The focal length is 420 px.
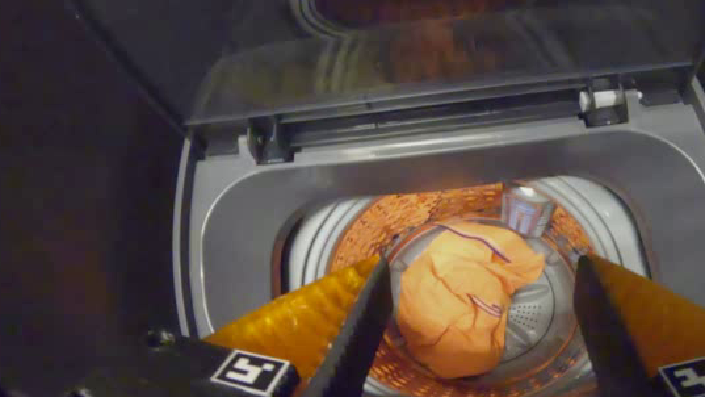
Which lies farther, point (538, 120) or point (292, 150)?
point (292, 150)

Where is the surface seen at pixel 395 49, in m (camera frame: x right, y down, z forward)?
(0.020, -0.088, 0.206)

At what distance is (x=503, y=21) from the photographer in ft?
0.589

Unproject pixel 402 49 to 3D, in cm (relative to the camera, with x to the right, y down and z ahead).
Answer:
(2.4, -8.8, 20.6)

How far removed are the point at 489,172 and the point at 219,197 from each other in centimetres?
19.1

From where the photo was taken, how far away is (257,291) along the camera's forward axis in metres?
0.325

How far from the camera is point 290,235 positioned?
35.3 cm

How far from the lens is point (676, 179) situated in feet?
0.704

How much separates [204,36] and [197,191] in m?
0.139

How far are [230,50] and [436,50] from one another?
114 millimetres

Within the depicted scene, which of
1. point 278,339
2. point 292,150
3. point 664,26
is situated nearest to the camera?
point 278,339

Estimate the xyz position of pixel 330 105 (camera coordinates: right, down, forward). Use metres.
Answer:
(-0.015, -0.064, 0.259)

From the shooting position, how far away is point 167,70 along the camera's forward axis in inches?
9.08

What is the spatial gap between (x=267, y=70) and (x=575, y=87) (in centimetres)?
18.8

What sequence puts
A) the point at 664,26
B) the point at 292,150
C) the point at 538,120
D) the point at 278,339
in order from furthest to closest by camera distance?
the point at 292,150 > the point at 538,120 > the point at 664,26 > the point at 278,339

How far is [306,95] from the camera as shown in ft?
0.817

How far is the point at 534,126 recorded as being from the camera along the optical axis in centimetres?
24.2

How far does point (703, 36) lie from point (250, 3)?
258 mm

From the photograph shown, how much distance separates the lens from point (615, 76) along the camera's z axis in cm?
21.1

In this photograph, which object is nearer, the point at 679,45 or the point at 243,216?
the point at 679,45

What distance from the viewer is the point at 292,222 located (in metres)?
0.347

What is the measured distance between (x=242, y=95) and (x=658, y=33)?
0.832 feet

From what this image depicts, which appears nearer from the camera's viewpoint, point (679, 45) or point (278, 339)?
point (278, 339)
